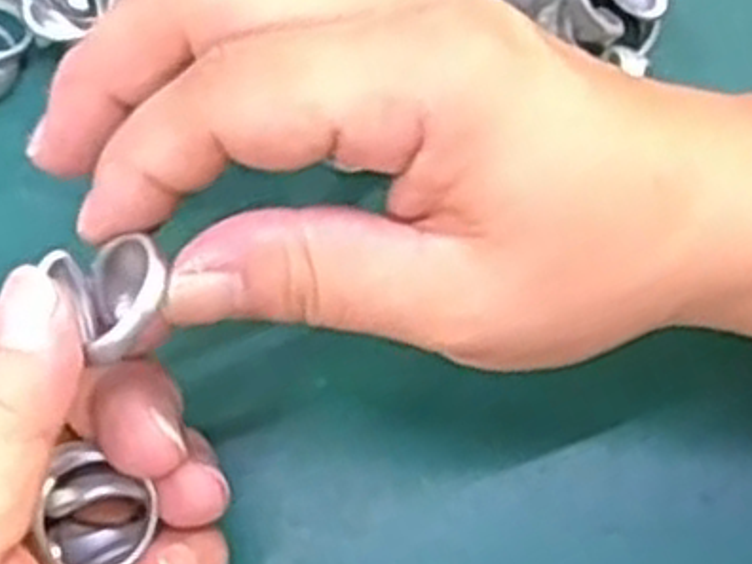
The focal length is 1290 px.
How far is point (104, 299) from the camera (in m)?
0.224
